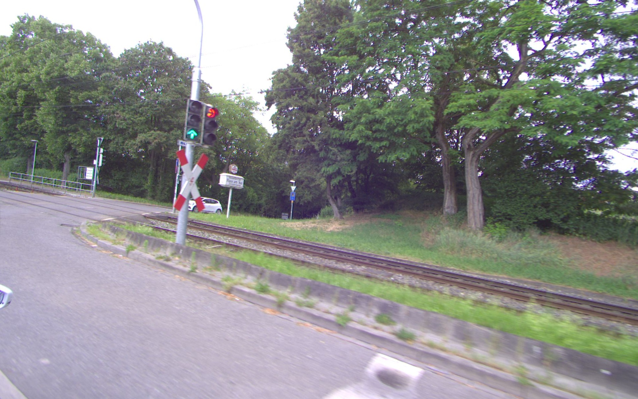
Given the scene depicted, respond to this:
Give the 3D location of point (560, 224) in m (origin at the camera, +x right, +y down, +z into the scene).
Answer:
(11.14, 0.74, 15.23)

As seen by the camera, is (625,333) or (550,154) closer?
(625,333)

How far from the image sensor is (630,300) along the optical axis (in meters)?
9.53

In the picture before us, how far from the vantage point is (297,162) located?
21.7 meters

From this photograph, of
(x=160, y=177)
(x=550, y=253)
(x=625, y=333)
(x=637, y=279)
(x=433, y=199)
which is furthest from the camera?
(x=160, y=177)

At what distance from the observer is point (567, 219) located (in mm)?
15543

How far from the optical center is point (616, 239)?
1424 centimetres

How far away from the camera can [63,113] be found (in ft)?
92.6

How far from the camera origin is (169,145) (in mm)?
28274

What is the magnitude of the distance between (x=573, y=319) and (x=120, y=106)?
32.4 m

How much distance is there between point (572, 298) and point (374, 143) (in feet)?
32.2

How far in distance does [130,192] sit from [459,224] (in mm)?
30472

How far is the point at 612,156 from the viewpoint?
16651 mm

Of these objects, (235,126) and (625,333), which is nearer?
(625,333)

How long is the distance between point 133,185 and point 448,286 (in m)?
31.4

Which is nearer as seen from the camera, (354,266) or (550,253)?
(354,266)

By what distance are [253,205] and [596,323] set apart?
39.0 metres

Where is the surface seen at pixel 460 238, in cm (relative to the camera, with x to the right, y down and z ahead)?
(584, 121, 1370)

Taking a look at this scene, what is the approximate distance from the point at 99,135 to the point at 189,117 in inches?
303

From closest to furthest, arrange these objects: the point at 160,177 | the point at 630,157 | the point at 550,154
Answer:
1. the point at 550,154
2. the point at 630,157
3. the point at 160,177

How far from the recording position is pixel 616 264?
1211 centimetres

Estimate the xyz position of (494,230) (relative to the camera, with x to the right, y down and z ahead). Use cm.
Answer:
(834, 101, 1574)

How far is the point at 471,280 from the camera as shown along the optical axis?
10.8 metres
